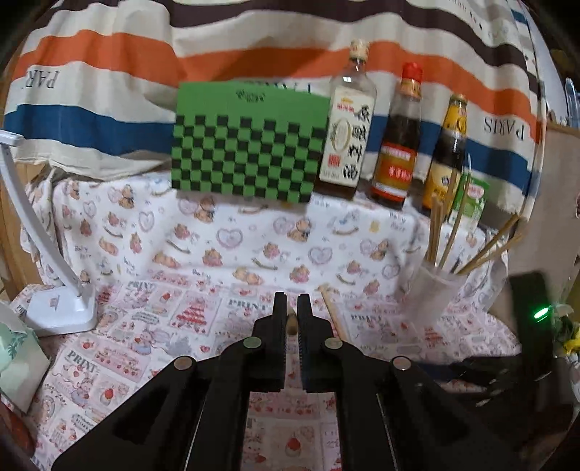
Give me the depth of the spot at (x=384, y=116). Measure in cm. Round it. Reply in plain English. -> Seen from the camera, the spot at (x=384, y=116) lies at a depth of 29 cm.
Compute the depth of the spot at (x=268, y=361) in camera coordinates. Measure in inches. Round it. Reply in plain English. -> Seen from the camera, the spot at (x=268, y=361) lies at a depth of 3 in.
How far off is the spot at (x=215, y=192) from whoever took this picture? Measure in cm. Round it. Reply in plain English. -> The z-distance from the camera to the spot at (x=215, y=192) is 25 cm.
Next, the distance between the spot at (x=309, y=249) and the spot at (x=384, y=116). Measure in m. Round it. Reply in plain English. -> In the real scene, the spot at (x=309, y=249) and the spot at (x=384, y=116) are separated by 0.24 m, point to point.
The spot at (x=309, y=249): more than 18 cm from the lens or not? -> Yes
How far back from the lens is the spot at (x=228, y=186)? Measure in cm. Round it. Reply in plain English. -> The camera sees the spot at (x=228, y=186) at a depth of 25 cm.
